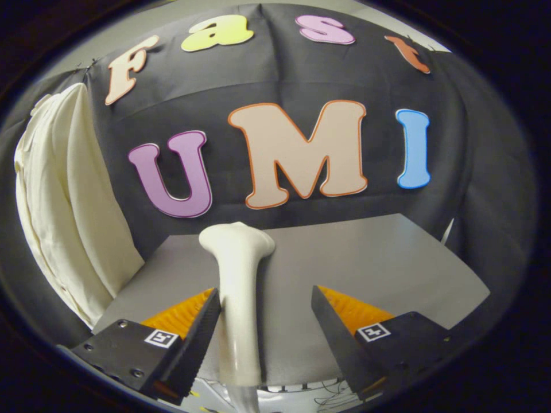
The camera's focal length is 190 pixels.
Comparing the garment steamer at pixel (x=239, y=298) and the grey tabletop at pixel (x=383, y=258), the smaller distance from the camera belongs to the garment steamer.
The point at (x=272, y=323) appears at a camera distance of 178 millimetres.
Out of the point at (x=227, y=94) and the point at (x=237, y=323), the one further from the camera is the point at (x=227, y=94).
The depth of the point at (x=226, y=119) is 395 millimetres.
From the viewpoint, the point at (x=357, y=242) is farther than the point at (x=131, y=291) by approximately 127 millimetres.
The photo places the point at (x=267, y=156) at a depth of 441 millimetres.
